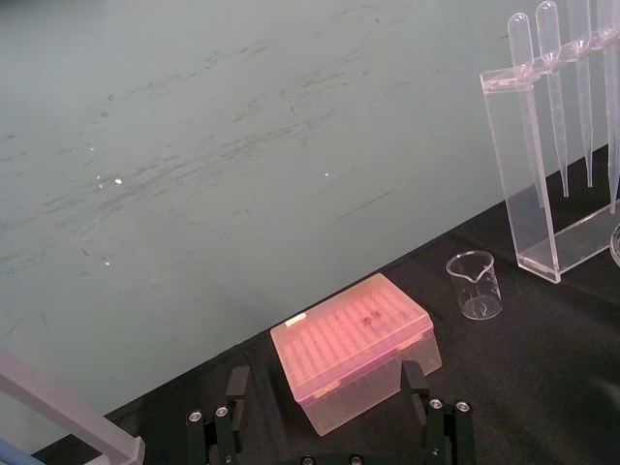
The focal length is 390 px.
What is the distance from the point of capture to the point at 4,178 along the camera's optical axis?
53.8 centimetres

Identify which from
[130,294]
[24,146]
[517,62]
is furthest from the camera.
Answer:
[130,294]

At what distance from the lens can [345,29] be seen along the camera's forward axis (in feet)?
2.02

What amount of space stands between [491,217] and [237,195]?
38.8cm

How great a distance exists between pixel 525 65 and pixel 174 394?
47.6 cm

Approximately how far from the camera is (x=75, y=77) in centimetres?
52.7

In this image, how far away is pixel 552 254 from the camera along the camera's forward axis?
1.079 ft

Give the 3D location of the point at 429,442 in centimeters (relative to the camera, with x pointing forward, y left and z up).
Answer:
(13.4, -4.1, -7.3)

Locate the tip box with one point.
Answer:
(354, 350)

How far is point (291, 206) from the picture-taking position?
0.68 meters

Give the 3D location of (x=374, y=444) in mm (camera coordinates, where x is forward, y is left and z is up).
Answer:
(277, -44, -153)

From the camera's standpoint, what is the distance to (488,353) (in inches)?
12.07

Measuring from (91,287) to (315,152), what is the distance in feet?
1.41

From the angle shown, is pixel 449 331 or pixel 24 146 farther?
pixel 24 146

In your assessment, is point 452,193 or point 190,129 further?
point 452,193

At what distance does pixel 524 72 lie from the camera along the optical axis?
29.3 centimetres

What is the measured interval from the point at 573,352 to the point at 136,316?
62.6 centimetres

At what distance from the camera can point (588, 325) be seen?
287mm
